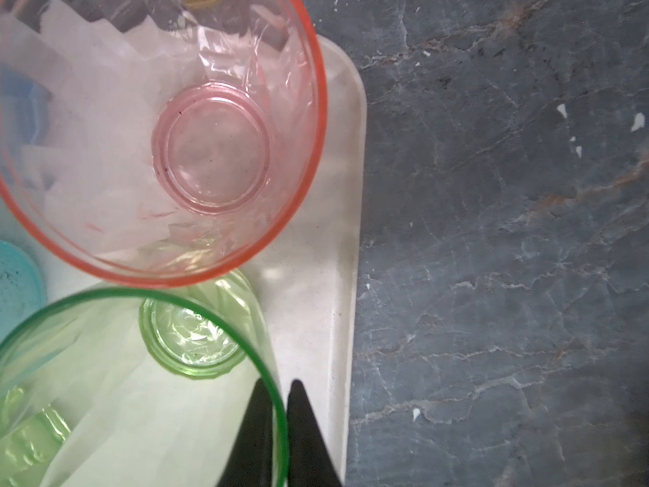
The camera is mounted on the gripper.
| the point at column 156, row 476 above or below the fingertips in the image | below |
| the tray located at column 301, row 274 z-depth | 17.2 centimetres |
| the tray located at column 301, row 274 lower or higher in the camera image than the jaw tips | higher |
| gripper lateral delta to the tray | right by 0.8 centimetres |
